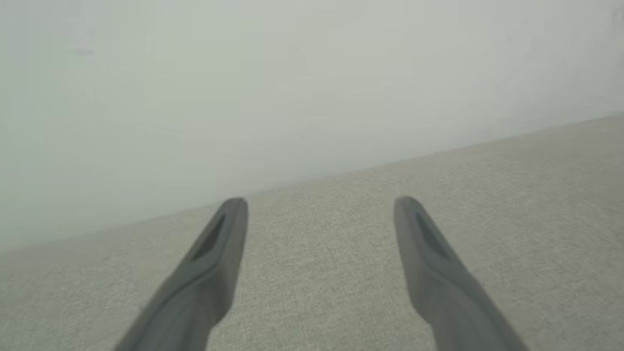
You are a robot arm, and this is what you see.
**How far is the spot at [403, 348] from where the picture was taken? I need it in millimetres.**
203mm

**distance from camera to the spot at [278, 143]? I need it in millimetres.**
556mm

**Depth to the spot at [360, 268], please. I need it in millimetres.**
267mm

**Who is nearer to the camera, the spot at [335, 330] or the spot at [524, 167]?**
the spot at [335, 330]

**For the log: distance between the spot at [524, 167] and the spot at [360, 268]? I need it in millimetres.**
226mm

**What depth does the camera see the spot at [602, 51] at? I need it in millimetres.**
605mm

